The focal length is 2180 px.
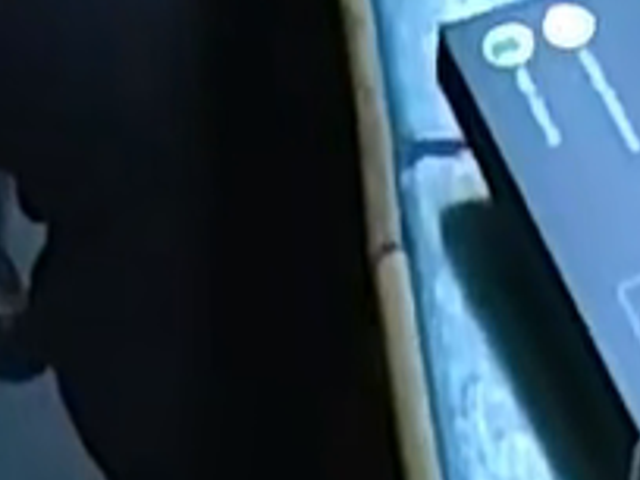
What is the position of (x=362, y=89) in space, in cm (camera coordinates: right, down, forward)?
(0.7, -2.4, 35.3)

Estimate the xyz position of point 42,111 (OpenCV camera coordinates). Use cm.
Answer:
(-9.8, -4.6, 78.8)

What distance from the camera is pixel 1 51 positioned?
0.80 m

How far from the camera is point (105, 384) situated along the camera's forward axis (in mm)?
829

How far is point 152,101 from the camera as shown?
29.78 inches

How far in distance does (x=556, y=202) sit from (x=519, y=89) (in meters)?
0.02

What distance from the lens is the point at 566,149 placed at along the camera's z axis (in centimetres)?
30.8

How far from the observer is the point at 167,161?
757mm

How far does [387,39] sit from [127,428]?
0.49 meters

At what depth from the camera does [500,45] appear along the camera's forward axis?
31.9 centimetres

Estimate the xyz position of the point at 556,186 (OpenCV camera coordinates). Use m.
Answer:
(0.033, -0.007, 0.305)

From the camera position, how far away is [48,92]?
2.577 ft

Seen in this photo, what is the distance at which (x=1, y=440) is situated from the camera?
1212mm

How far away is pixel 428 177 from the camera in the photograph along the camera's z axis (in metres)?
0.34
